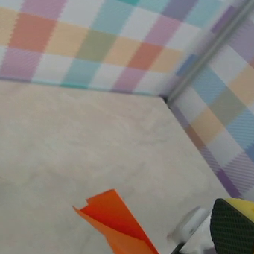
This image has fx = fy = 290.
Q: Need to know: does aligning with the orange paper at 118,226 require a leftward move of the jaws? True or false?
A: False.
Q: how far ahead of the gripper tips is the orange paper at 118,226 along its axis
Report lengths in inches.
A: Approx. 6.4 in.
